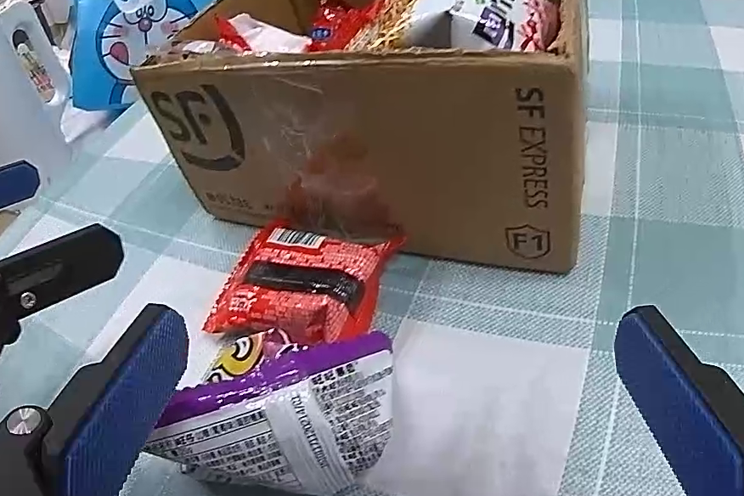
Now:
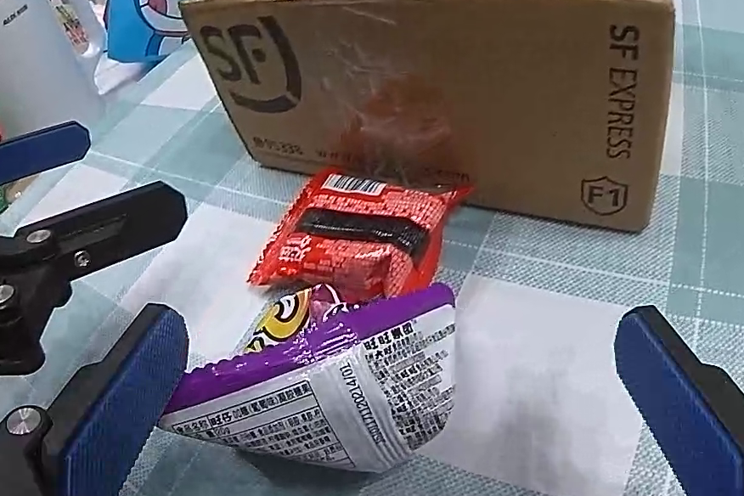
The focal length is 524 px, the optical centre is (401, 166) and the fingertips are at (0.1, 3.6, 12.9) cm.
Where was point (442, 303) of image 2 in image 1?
[379, 348]
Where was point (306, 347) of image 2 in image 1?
[261, 380]
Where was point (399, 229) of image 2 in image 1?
[335, 281]
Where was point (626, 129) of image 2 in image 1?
[541, 181]
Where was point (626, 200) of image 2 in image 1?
[549, 244]
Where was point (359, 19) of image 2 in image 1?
[289, 88]
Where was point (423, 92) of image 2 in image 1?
[352, 152]
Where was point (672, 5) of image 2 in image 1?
[580, 62]
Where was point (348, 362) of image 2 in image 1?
[298, 393]
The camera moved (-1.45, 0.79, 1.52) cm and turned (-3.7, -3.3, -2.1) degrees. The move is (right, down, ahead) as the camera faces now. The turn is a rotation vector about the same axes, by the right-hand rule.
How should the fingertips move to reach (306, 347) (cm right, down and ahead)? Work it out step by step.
Same point in image 1: (261, 380)
Lens distortion: too large to triangulate
Depth ≈ 12.0 cm
Right of the camera ≈ -2.3 cm
Down from the camera ≈ 4.4 cm
From the fingertips = (right, down, depth) - fingertips = (-2.3, 4.4, 12.0) - (0.1, 3.6, 12.9) = (-2.4, 0.8, -0.9) cm
Between the fingers? maybe
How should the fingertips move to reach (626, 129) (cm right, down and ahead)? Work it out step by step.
Same point in image 1: (541, 181)
Lens distortion: too large to triangulate
Depth ≈ 15.9 cm
Right of the camera ≈ 7.3 cm
Down from the camera ≈ -1.2 cm
From the fingertips = (right, down, depth) - fingertips = (7.3, -1.2, 15.9) - (0.1, 3.6, 12.9) = (7.2, -4.8, 3.0) cm
Between the fingers? no
